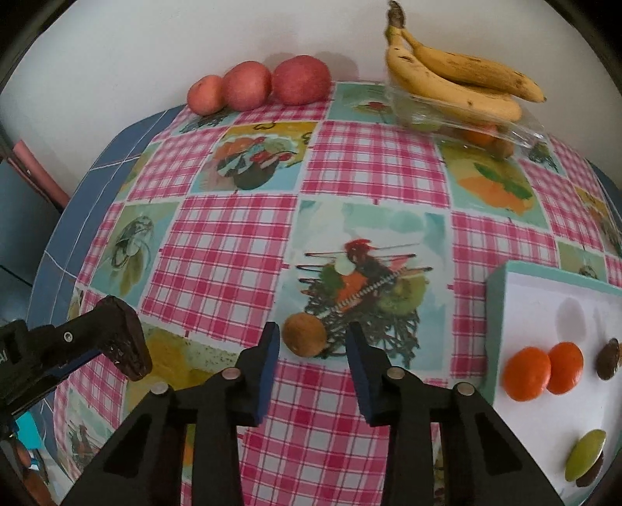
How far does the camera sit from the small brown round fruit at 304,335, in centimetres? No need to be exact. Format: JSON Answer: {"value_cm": 13}
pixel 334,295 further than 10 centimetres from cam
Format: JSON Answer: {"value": true}
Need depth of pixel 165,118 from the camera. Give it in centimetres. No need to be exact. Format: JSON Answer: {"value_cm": 34}
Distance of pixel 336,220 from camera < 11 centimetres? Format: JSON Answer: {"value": false}
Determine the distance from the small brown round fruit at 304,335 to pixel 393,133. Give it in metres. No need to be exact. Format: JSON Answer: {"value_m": 0.22}
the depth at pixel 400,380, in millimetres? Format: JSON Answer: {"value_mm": 72}
